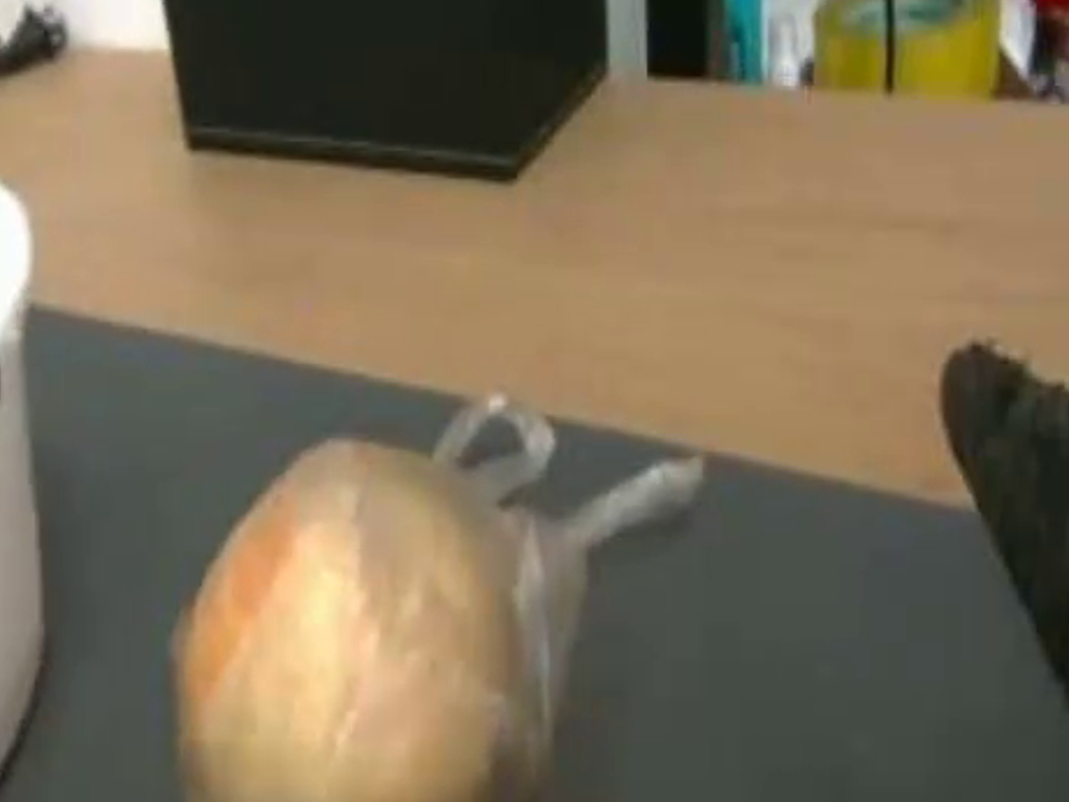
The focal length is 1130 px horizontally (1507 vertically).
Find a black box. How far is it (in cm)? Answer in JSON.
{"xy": [395, 8], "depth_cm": 52.9}
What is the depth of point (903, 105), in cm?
52.8
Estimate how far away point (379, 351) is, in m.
0.438
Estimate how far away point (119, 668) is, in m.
0.327
